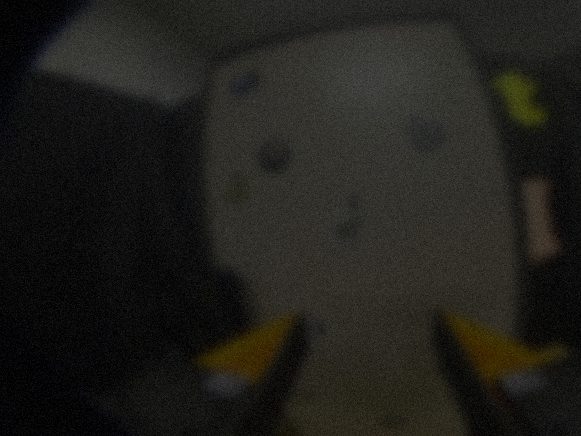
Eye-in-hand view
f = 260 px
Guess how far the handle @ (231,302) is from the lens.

about 0.281 m

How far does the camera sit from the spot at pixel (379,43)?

about 0.247 m

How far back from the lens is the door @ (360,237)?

about 0.257 m

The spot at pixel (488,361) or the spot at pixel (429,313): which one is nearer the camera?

the spot at pixel (488,361)

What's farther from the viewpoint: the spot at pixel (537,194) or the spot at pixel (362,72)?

the spot at pixel (537,194)

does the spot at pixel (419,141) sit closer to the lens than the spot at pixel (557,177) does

yes

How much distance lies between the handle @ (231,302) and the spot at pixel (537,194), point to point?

about 0.965 m

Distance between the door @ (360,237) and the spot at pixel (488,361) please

about 0.196 m

